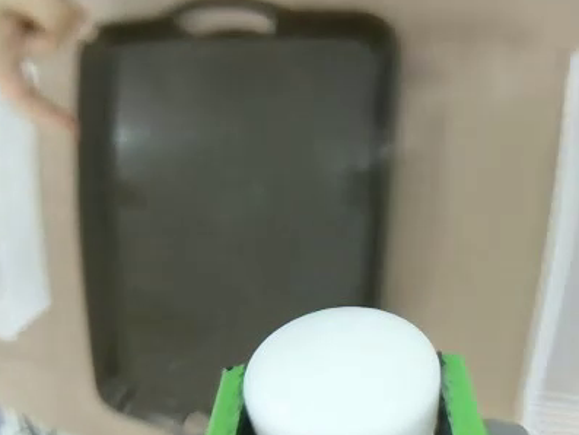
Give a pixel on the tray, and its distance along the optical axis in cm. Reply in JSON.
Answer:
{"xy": [236, 190], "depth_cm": 44.3}

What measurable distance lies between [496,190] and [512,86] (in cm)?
8.0

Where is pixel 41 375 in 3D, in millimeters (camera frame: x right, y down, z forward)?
(-306, 183, 575)

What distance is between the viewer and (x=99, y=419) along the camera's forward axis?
558 mm

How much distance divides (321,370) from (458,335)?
31.4 cm

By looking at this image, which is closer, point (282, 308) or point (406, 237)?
point (406, 237)

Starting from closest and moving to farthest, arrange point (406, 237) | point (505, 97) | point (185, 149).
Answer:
1. point (505, 97)
2. point (406, 237)
3. point (185, 149)

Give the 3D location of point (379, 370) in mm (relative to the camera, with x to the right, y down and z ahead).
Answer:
(23, 38, 128)

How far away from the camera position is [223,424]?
121 mm

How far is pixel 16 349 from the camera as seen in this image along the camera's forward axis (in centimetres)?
58.0

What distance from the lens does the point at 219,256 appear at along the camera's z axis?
18.08 inches

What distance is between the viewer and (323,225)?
1.395 ft

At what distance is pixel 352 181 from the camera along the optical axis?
16.20 inches

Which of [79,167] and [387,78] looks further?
[79,167]

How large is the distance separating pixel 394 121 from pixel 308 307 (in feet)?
0.556

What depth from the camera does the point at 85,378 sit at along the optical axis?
549 millimetres

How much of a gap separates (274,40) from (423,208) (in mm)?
178

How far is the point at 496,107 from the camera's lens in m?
0.370
